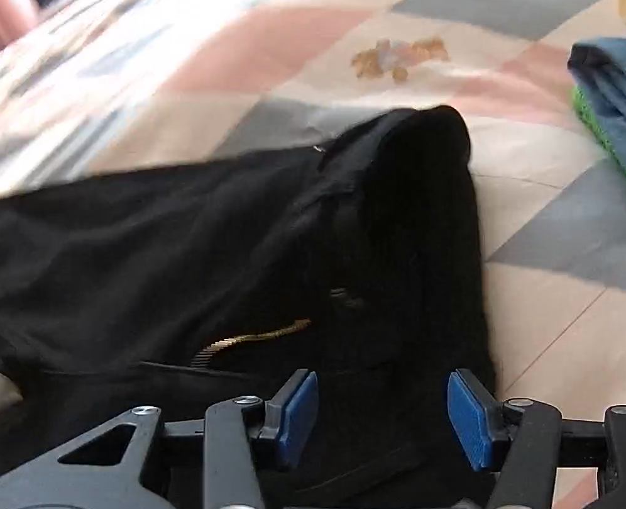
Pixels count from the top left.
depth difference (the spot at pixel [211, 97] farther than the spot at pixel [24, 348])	12 cm.
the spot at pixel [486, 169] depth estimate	26 cm.
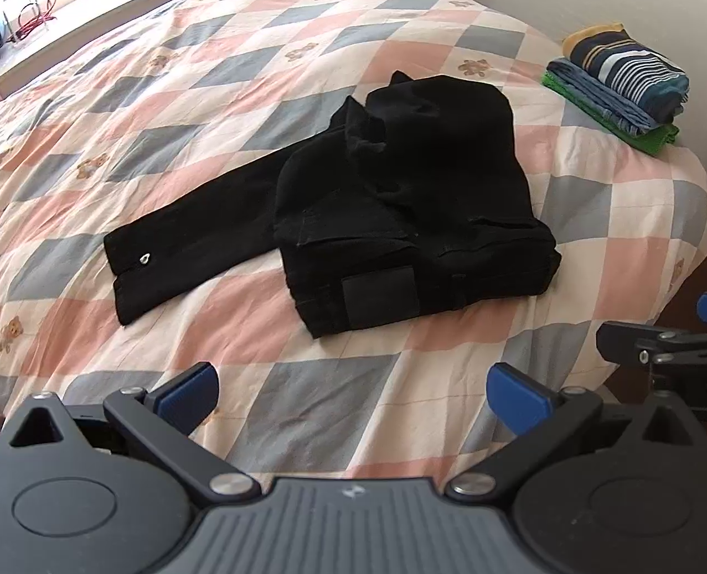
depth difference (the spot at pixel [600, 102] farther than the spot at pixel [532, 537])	56 cm.
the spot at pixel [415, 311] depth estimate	44 cm.
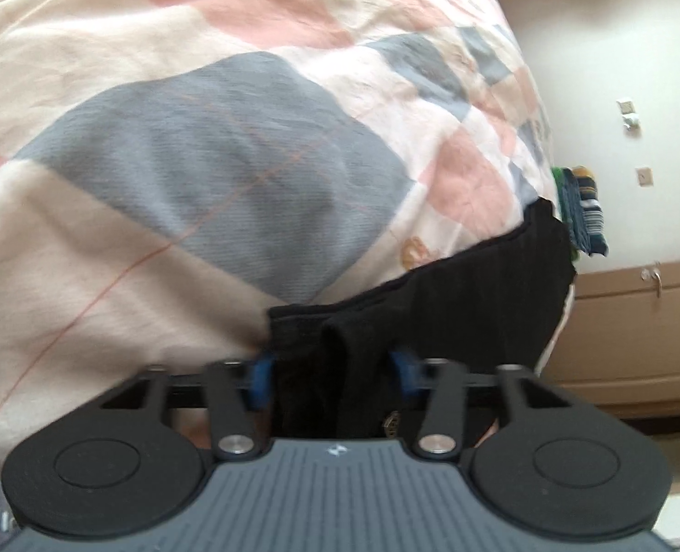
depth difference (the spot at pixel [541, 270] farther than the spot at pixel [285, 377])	29 cm.
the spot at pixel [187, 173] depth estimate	11 cm.
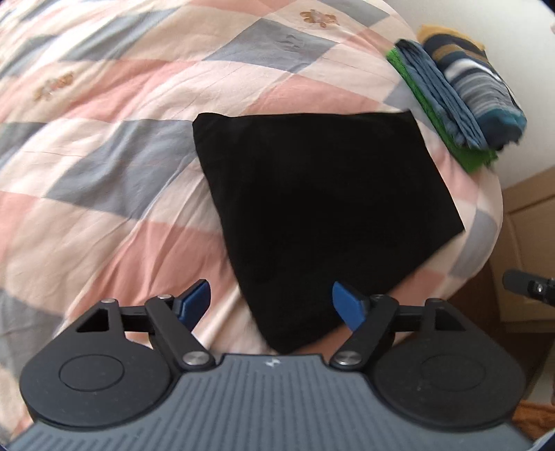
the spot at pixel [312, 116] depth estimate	25 cm.
